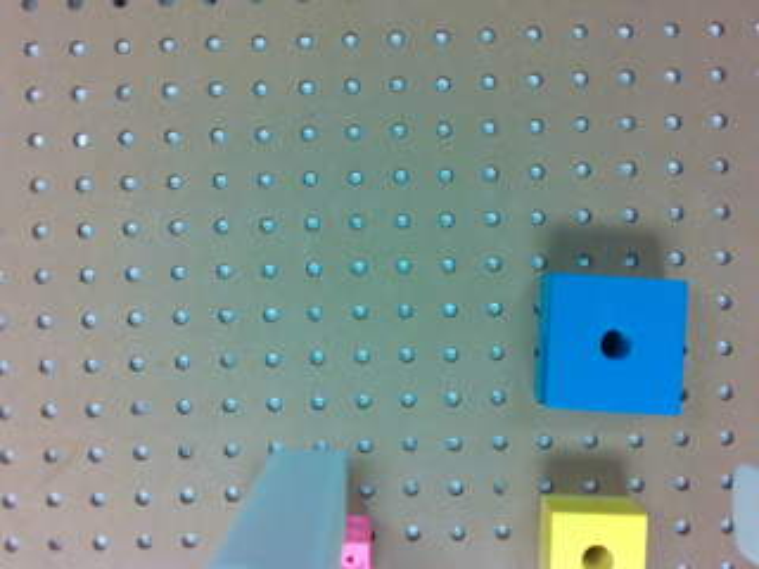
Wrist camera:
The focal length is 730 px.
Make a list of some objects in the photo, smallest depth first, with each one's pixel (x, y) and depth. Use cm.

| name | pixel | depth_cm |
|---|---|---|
| yellow cube block | [577, 532] | 38.6 |
| pink block | [359, 529] | 38.7 |
| blue cube block | [606, 344] | 39.8 |

